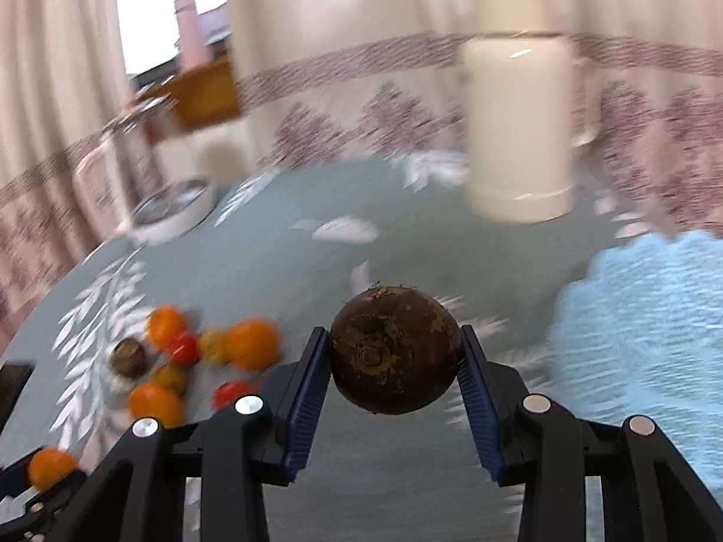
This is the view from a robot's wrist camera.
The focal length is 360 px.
Would a robot that believes the dark brown fruit at 397,352 is further right than the red tomato at 182,349 in this view be mistaken?
Options: no | yes
no

From the camera, which is not to the right of the other, the dark brown fruit at 397,352 or the red tomato at 182,349?
Options: the dark brown fruit | the red tomato
the red tomato

With focus locked on the red tomato at 182,349, does the dark brown fruit at 397,352 sit behind the focus or in front of the focus?
Options: behind the focus | in front of the focus
in front of the focus

